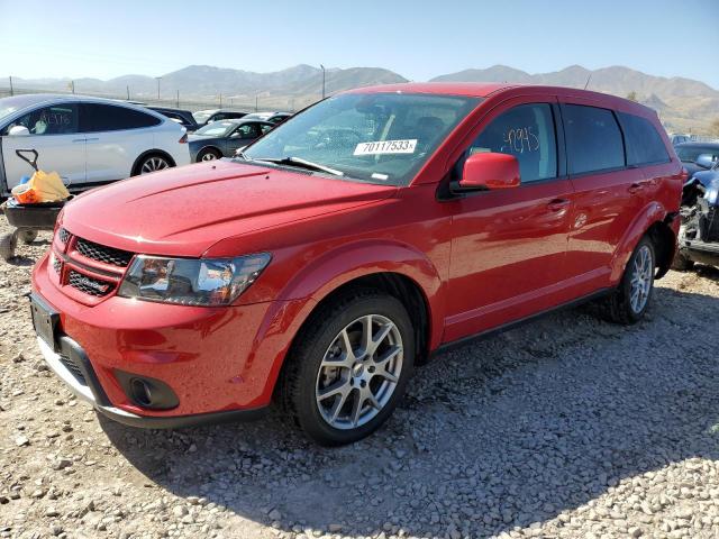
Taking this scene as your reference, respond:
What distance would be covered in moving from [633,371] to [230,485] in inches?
116

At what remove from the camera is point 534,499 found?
275 centimetres

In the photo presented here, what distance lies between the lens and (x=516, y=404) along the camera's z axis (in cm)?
362

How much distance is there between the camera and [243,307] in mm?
2443

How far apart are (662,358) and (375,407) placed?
2.60 metres

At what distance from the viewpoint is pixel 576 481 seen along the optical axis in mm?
2910

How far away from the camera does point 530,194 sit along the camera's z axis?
3643 millimetres

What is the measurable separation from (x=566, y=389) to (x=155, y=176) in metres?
2.86

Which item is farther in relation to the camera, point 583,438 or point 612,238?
point 612,238

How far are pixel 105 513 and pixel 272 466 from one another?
2.44 feet

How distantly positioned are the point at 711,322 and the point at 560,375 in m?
2.25

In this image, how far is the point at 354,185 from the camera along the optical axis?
10.0 feet

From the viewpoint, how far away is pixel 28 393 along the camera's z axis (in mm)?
3377

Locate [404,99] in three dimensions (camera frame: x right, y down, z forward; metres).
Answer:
(0.29, -1.07, 3.78)

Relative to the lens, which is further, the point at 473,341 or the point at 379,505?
the point at 473,341

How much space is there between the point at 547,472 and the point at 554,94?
2.47m

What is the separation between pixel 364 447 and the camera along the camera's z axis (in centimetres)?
305

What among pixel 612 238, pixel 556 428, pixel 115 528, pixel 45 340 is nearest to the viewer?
pixel 115 528

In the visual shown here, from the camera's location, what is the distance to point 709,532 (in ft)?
8.62

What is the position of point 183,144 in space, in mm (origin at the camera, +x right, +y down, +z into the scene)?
(-2706, -1928, 9258)

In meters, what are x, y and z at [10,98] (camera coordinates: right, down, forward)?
(-4.89, -2.40, 8.44)

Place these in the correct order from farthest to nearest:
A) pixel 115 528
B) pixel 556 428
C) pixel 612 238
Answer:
1. pixel 612 238
2. pixel 556 428
3. pixel 115 528

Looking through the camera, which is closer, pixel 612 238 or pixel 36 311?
pixel 36 311
